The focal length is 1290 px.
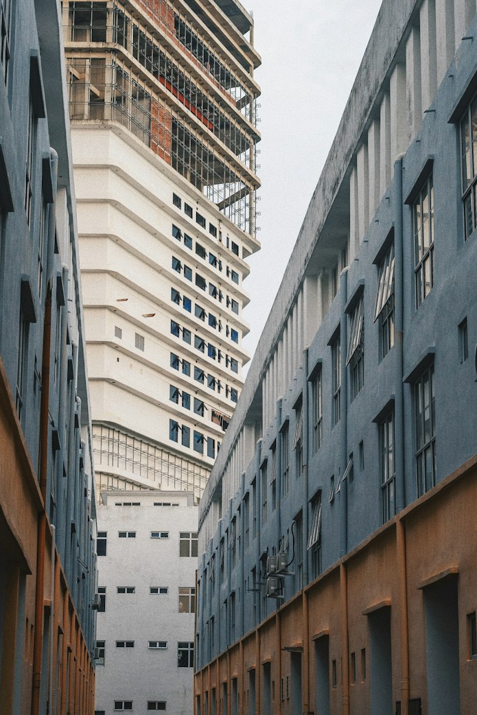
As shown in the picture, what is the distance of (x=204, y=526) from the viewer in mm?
70017

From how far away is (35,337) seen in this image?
69.8 ft

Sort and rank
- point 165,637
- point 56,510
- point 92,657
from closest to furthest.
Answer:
1. point 56,510
2. point 92,657
3. point 165,637

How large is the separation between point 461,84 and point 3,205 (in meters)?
6.88

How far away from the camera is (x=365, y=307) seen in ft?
85.3

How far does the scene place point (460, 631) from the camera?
1769 cm

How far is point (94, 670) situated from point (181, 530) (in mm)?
11236

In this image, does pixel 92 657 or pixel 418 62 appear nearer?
pixel 418 62

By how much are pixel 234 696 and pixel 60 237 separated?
27275 millimetres

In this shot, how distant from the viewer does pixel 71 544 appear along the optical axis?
3722 cm

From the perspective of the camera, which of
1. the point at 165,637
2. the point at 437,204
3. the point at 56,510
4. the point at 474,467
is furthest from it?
the point at 165,637

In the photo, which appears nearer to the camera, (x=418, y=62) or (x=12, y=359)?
(x=12, y=359)

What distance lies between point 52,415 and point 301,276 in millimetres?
10534

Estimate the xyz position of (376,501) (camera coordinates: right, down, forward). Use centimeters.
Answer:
(260, 271, 2439)

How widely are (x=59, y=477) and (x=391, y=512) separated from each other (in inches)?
375

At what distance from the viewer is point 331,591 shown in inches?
1116

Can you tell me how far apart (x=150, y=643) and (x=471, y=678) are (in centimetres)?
6110

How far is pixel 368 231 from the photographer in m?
25.5

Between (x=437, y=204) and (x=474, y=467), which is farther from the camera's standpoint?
(x=437, y=204)

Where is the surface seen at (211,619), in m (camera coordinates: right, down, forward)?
(-1.28, 12.50, 61.49)

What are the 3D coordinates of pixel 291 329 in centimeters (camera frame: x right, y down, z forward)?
(155, -82, 3807)

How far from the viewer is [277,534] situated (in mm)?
38952

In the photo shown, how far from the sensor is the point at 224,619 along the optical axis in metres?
55.0
